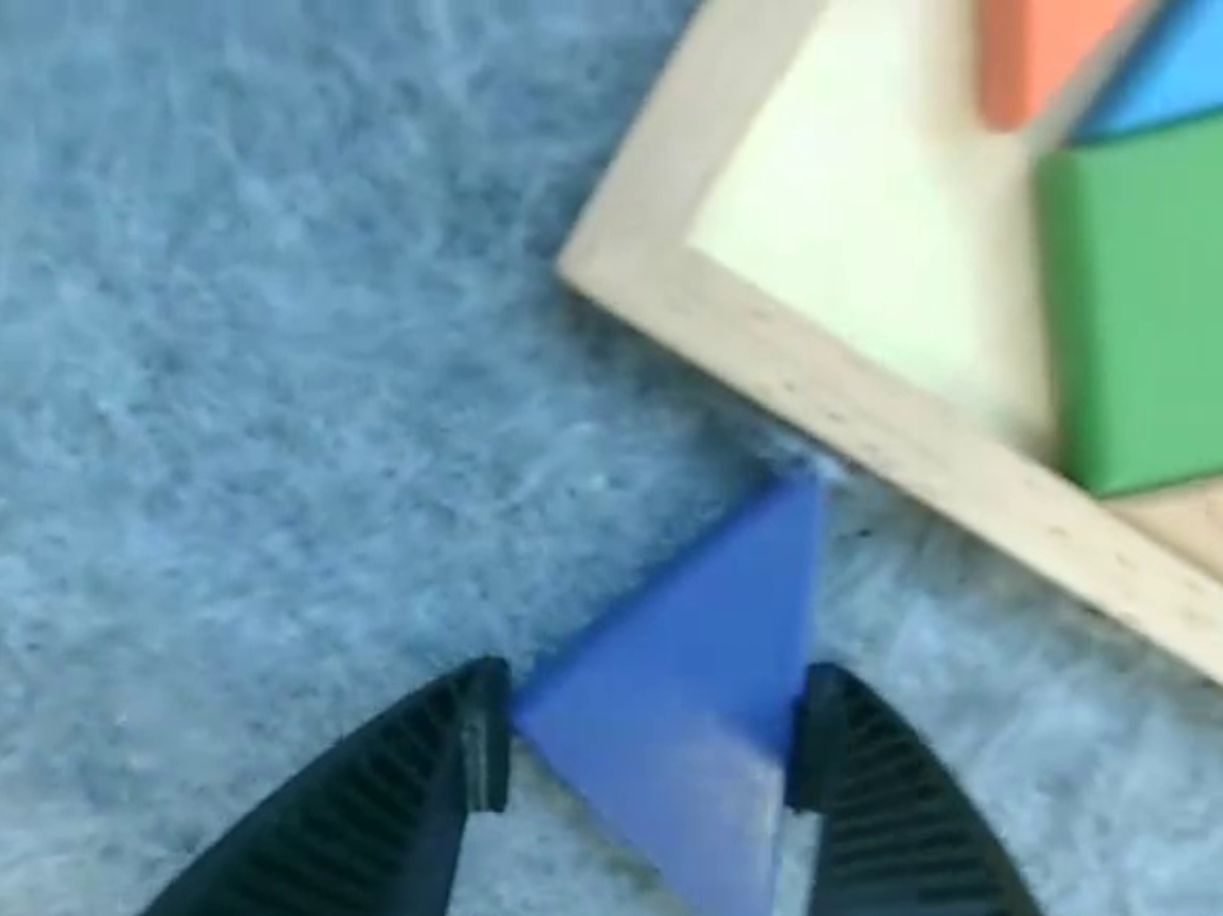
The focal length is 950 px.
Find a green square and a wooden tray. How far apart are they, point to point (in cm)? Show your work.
Green square: at (1130, 210), depth ≈ 8.9 cm
Wooden tray: at (680, 248), depth ≈ 9.3 cm
Difference across the image ≈ 4.1 cm
Depth difference = 9.3 - 8.9 = 0.4 cm
Straight-line distance = sqrt(difference across the image^2 + depth difference^2) = sqrt(4.1^2 + 0.4^2) = 4.1 cm
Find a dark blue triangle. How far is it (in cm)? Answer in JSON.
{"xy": [661, 718], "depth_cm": 11.0}
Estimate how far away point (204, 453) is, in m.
0.110
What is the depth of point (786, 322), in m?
0.095
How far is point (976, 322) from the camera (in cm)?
10.0
